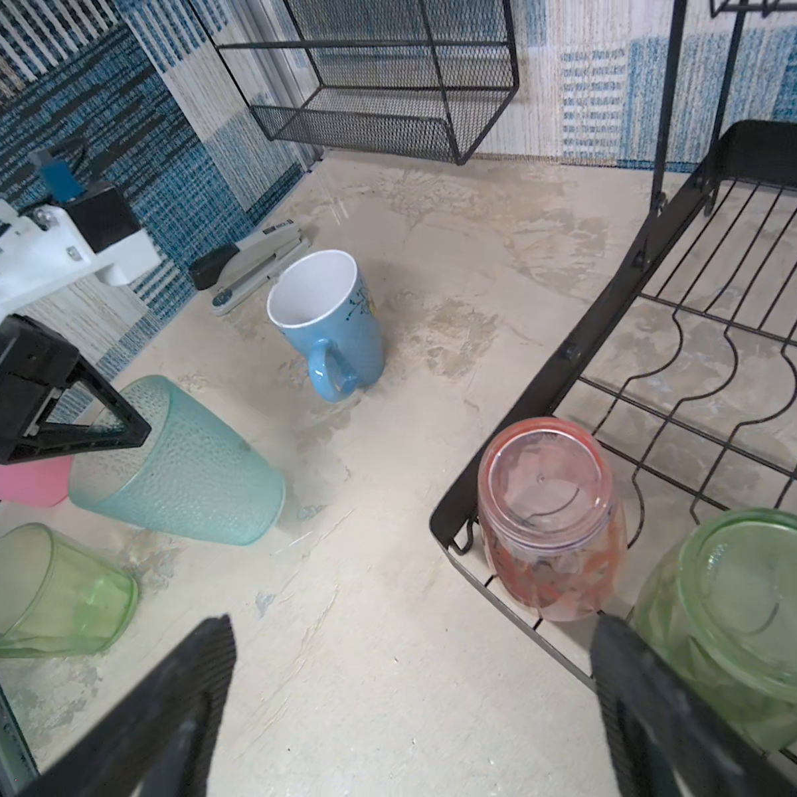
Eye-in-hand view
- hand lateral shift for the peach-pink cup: Right: 6.2 cm.
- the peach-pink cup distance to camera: 21.1 cm.
